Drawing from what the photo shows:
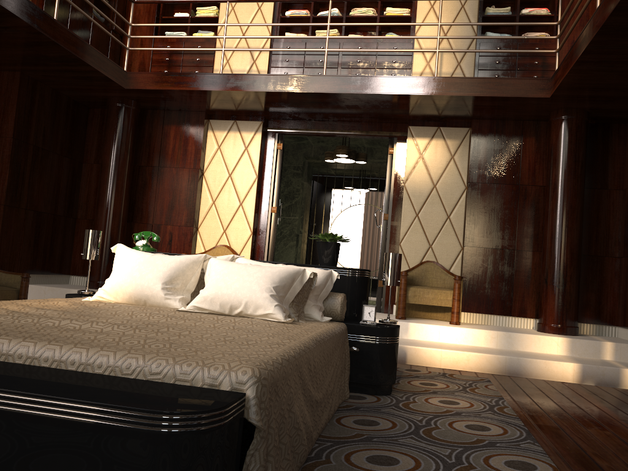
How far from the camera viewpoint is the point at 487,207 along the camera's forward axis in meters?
5.08

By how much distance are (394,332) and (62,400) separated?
203 cm

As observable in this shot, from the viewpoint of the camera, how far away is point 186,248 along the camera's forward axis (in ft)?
18.4

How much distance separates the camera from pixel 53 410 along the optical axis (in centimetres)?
106

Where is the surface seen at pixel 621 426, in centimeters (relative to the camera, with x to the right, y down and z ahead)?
(149, 93, 264)

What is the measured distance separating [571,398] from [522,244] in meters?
2.00

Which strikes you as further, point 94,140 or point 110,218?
point 94,140

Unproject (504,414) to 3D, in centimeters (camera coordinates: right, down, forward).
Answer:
(92, 87, 264)

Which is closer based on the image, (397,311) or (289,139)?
(397,311)

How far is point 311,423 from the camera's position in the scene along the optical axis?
73.6 inches

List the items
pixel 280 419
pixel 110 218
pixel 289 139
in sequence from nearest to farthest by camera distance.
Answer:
pixel 280 419, pixel 110 218, pixel 289 139

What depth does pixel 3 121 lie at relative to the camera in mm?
4895

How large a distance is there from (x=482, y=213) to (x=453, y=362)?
1.69 m

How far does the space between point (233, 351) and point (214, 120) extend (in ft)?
15.2

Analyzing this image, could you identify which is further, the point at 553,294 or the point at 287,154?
the point at 287,154

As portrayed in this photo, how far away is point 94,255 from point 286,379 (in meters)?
2.21

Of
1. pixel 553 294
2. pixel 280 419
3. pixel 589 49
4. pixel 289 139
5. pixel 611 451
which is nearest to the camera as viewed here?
pixel 280 419

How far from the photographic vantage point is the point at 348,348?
2780 millimetres

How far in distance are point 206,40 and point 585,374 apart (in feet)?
16.0

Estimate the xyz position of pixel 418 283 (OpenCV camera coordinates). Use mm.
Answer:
(975, 443, 5072)

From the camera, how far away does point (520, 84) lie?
4496 mm

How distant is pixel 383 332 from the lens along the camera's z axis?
2831 mm

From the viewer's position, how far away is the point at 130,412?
103cm
